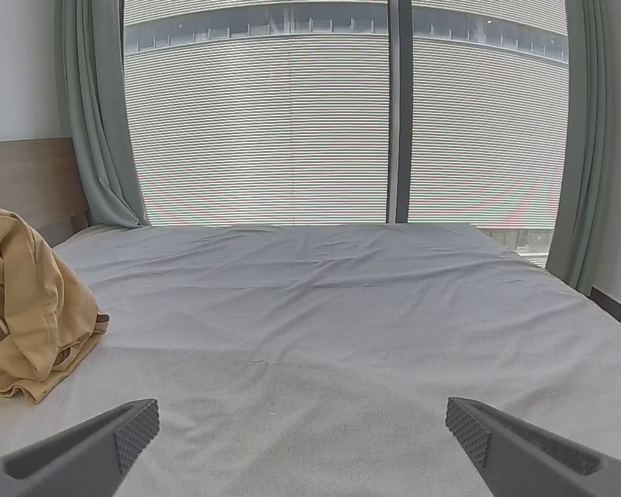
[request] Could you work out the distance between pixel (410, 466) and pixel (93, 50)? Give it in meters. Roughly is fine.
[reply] 1.9 m
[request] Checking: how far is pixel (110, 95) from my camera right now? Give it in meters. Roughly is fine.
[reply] 1.2 m
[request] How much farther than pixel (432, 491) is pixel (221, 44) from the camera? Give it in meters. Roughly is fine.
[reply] 1.0 m
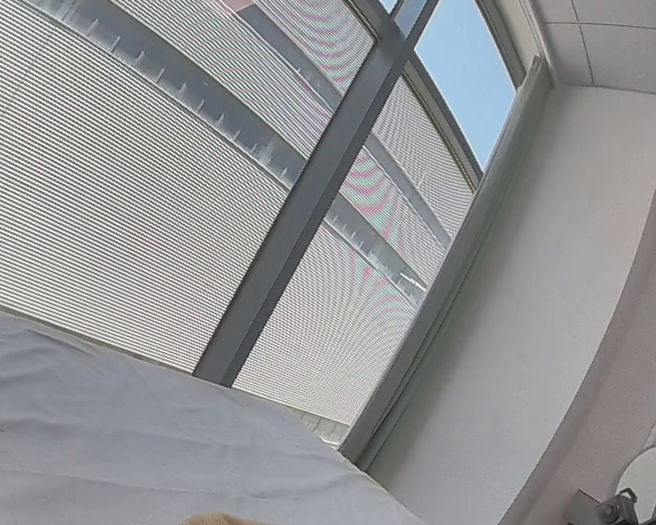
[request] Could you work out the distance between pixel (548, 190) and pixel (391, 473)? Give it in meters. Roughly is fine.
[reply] 1.8 m
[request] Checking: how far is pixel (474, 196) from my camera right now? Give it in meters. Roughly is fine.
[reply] 2.4 m
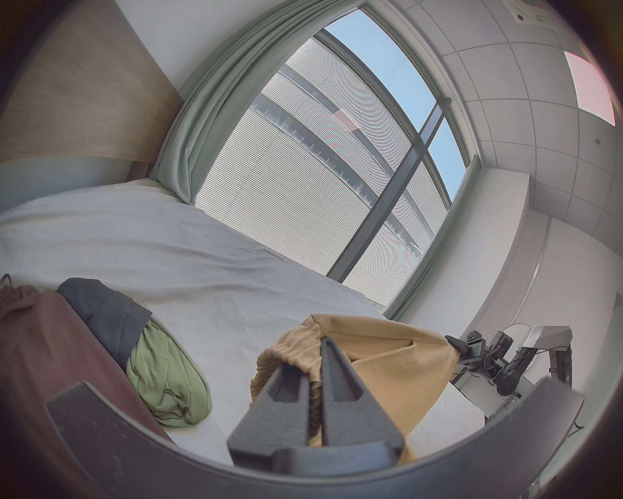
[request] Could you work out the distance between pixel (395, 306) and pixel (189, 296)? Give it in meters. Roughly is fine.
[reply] 2.1 m
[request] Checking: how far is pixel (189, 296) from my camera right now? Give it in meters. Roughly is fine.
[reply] 0.3 m
